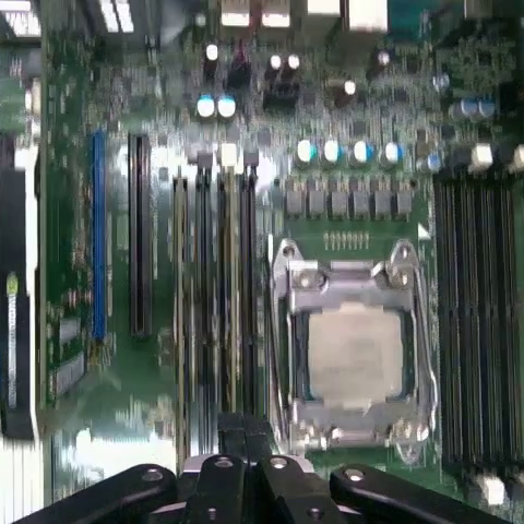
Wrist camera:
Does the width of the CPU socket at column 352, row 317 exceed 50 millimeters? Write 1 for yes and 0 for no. 1
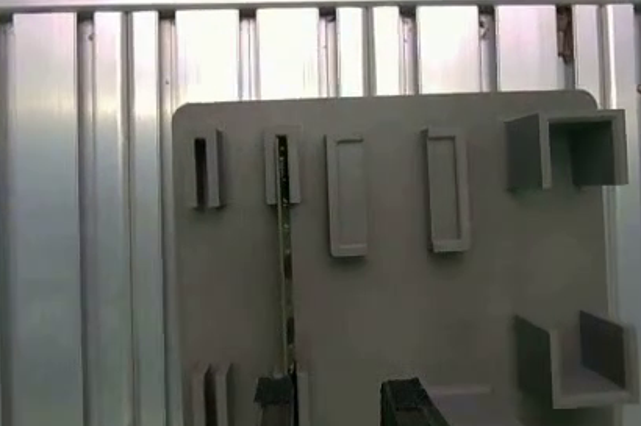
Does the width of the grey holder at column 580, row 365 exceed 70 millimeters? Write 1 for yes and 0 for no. 0
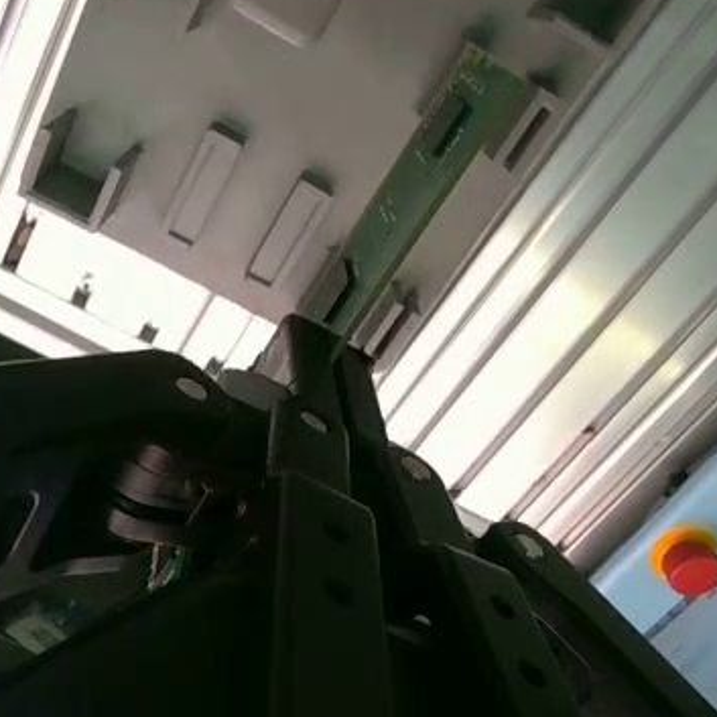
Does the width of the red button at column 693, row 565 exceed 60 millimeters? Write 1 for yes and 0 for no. 0
